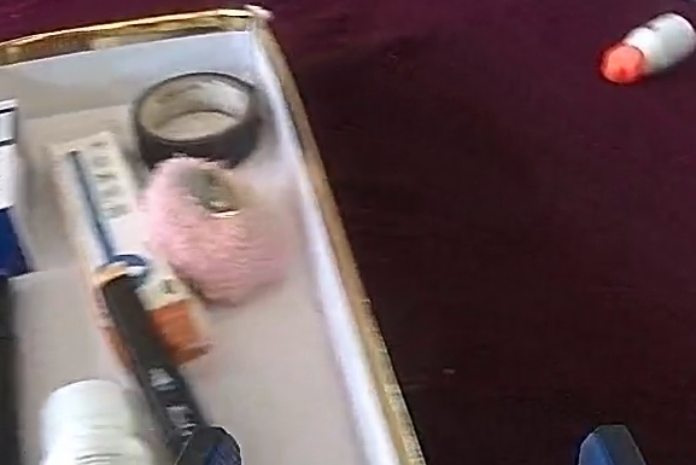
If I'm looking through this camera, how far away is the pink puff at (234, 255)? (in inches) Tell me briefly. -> Close to 9.7 inches.
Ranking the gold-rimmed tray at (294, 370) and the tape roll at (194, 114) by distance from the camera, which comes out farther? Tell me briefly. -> The tape roll.
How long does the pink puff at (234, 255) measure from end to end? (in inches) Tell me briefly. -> About 2.3 inches.
